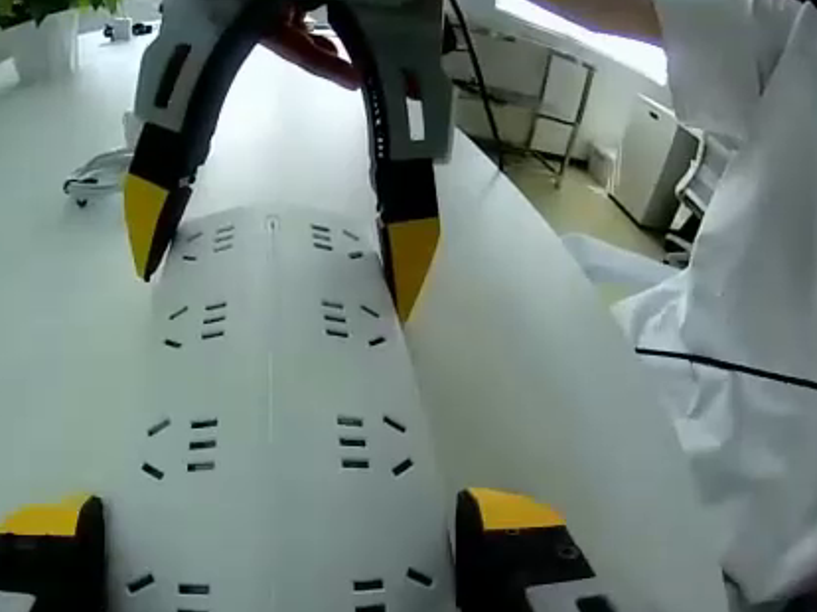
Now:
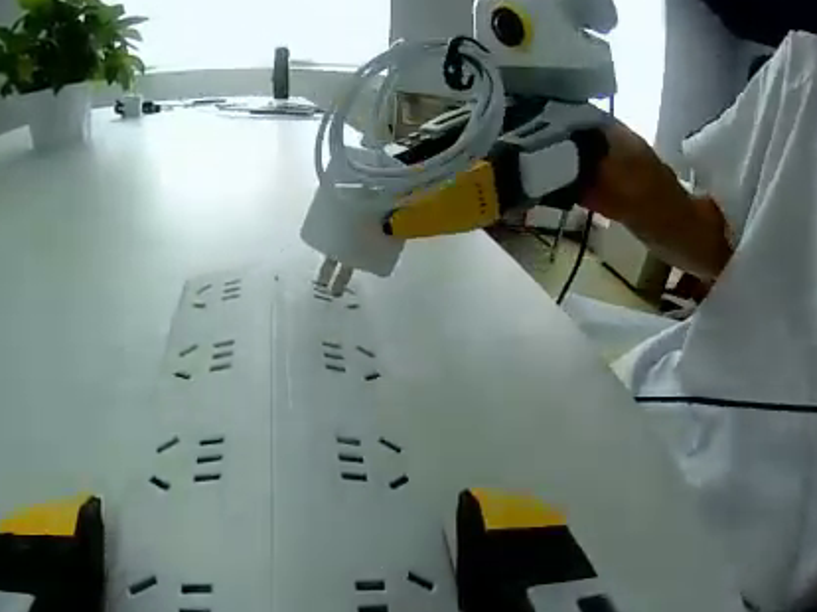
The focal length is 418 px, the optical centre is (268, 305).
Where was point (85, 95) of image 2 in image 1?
[71, 23]
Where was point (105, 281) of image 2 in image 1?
[95, 230]
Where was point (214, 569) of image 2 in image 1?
[210, 568]
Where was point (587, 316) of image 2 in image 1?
[591, 258]
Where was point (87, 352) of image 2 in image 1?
[79, 315]
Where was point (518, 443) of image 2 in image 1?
[520, 414]
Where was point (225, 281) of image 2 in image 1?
[218, 228]
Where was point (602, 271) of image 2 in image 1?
[608, 204]
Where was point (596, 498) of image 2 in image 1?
[593, 478]
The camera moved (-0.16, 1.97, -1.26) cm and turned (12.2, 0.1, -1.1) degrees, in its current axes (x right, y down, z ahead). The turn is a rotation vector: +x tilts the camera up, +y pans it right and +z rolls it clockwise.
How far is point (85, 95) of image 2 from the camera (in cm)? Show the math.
In image 1: (71, 23)
Lens distortion: too large to triangulate
Estimated depth ≈ 69.5 cm
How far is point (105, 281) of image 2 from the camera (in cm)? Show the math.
In image 1: (95, 230)
Lens distortion: too large to triangulate
Estimated depth ≈ 26.1 cm
